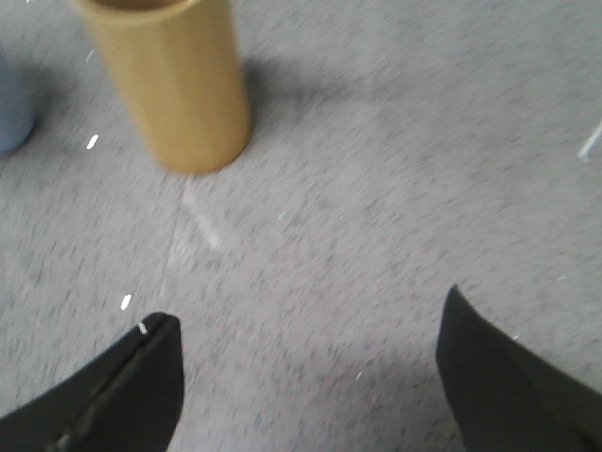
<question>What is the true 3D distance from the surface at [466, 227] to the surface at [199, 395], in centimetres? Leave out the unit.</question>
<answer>19.7</answer>
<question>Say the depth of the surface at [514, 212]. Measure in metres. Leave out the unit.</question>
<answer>0.311</answer>
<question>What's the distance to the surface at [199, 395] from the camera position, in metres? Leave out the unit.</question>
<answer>0.268</answer>
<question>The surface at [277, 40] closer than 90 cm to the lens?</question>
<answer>yes</answer>
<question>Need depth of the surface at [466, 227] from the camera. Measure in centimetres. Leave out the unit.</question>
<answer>30.8</answer>
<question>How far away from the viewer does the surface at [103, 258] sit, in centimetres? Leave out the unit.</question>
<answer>31.3</answer>
